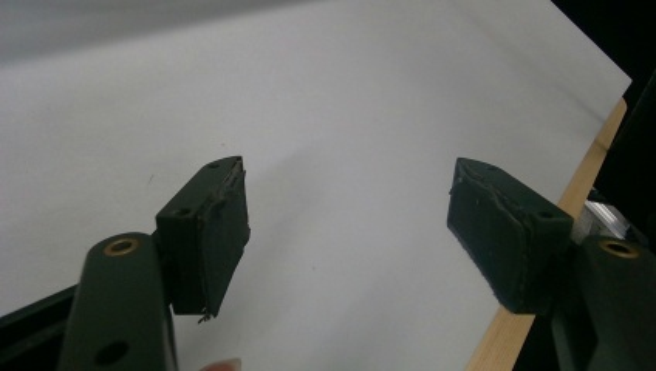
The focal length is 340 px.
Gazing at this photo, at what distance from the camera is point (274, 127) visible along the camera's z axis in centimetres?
18.5

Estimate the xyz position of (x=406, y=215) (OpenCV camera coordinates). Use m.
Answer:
(0.045, 0.017, 0.196)

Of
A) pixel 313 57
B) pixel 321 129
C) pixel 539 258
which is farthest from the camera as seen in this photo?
pixel 313 57

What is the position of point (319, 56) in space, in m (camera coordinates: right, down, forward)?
(-0.006, -0.087, 0.226)

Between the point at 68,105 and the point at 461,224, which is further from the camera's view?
the point at 68,105

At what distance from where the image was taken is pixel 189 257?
0.072 m

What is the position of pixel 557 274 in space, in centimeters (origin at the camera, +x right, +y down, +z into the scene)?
(5.0, 1.9, 7.3)

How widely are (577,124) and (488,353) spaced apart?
272 millimetres

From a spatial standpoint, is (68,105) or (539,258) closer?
(539,258)

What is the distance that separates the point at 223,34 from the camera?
7.85 inches

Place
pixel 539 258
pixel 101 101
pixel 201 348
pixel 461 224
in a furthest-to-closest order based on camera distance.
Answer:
pixel 101 101 → pixel 201 348 → pixel 461 224 → pixel 539 258

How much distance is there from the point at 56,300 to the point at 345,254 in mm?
122

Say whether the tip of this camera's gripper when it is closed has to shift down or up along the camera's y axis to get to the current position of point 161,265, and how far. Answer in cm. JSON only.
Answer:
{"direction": "down", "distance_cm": 2.2}

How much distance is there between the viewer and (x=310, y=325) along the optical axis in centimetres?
14.6

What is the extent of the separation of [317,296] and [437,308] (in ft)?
0.223

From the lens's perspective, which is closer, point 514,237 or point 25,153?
point 514,237

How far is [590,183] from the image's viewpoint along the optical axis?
303 mm

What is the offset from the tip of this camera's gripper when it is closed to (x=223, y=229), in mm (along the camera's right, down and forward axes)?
(-31, 16, -23)

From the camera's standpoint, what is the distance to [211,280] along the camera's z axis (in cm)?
7.7

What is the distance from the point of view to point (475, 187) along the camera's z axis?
91 mm

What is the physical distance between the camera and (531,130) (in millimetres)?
299

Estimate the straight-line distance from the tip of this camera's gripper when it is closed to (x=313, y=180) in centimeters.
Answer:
7.3

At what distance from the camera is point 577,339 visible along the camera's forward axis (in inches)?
2.52

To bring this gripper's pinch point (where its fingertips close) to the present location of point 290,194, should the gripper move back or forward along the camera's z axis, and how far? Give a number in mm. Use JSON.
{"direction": "forward", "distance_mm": 63}

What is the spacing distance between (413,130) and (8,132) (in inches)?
8.30

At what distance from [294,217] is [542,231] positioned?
0.374ft

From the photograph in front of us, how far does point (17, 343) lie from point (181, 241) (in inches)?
1.20
